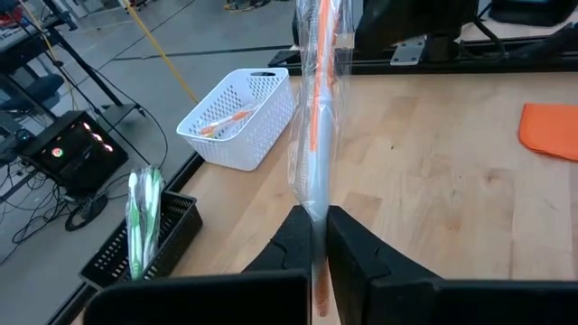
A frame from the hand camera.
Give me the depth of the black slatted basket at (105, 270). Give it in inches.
Approx. 16.5 in.
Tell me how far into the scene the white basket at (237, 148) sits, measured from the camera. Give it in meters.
Approx. 0.459 m.
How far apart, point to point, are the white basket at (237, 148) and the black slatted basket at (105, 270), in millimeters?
Approx. 260 mm.
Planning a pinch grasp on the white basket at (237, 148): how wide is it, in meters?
Approx. 0.211 m.
